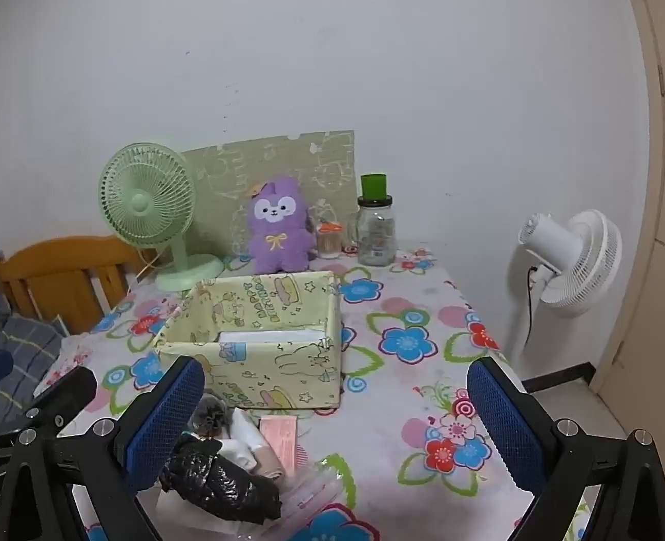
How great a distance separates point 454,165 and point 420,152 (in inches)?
3.74

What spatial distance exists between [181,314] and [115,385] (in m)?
0.17

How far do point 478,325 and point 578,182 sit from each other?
0.69 m

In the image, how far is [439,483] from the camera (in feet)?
0.74

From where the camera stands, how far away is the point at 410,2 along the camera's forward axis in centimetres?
53.8

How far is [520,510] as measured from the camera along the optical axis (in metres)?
0.18

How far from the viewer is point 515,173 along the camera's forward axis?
71.6 cm

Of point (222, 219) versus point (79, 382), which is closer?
point (79, 382)

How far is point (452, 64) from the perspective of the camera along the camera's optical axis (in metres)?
0.61

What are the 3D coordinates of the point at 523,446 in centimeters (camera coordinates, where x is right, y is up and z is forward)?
(5.1, -4.8, 6.4)

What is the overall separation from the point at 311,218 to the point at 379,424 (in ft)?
1.79

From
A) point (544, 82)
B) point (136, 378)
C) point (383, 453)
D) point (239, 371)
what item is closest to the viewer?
point (383, 453)

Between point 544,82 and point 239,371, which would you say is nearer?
point 239,371

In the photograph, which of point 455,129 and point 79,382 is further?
point 455,129

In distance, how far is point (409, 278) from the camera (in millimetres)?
596

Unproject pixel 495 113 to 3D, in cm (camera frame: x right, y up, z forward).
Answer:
(41.4, 39.9, 65.4)

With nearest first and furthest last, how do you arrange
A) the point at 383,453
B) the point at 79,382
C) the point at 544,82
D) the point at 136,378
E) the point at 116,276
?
the point at 79,382 < the point at 383,453 < the point at 136,378 < the point at 544,82 < the point at 116,276

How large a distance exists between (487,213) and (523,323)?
42.6 cm

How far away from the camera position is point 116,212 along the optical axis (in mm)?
515

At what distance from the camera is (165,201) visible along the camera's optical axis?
20.55 inches

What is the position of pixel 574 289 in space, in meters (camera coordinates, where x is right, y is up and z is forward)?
(0.555, -0.045, 0.571)

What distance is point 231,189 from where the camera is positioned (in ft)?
2.40

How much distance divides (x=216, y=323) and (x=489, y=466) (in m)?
0.40
